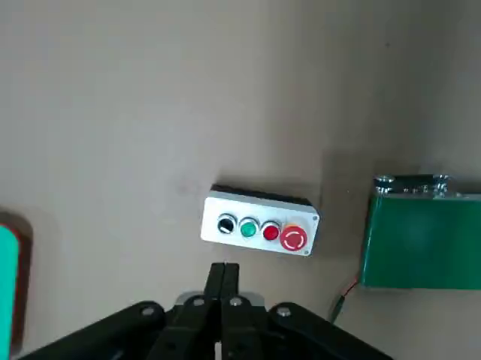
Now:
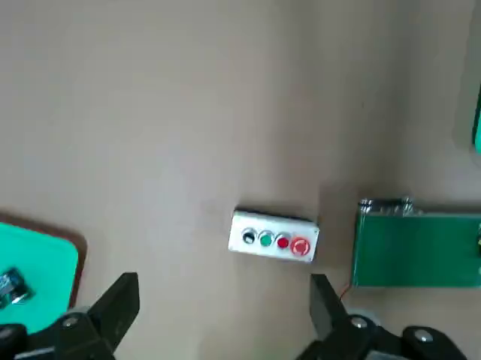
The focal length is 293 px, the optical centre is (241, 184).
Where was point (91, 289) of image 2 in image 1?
[42, 282]
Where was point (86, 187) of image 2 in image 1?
[22, 159]
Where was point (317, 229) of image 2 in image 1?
[317, 216]
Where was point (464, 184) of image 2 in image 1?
out of view
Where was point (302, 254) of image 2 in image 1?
[296, 247]
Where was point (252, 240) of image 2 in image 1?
[229, 229]
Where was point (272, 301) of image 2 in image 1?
[261, 298]
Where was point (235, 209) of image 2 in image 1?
[212, 188]
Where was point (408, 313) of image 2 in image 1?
[428, 315]
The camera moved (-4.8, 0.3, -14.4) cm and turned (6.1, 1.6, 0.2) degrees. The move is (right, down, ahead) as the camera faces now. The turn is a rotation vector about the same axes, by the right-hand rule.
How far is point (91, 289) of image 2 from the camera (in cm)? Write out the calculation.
Same point in image 1: (42, 282)
Lens distortion: small
Corrected for the turn = (42, 282) rotated by (-6.1, -1.6, -0.2) degrees = (21, 321)
Shift in x = 21 - 91 = -70 px
Pixels from centre = 21 - 241 = -220 px
Depth = (focal length * move right - pixels from centre * move ahead) / shift = (293 * (-4.8) - (-220) * (-14.4)) / (-70) = (-1406.4 - 3168) / (-70) = -4574.4 / (-70) = 65.3 cm
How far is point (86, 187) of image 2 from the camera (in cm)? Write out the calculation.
Same point in image 1: (22, 159)
Lens distortion: small
Corrected for the turn = (22, 159) rotated by (-6.1, -1.6, -0.2) degrees = (10, 191)
Shift in x = 10 - 86 = -76 px
Pixels from centre = 10 - 241 = -231 px
Depth = (focal length * move right - pixels from centre * move ahead) / shift = (293 * (-4.8) - (-231) * (-14.4)) / (-76) = (-1406.4 - 3326.4) / (-76) = -4732.8 / (-76) = 62.3 cm
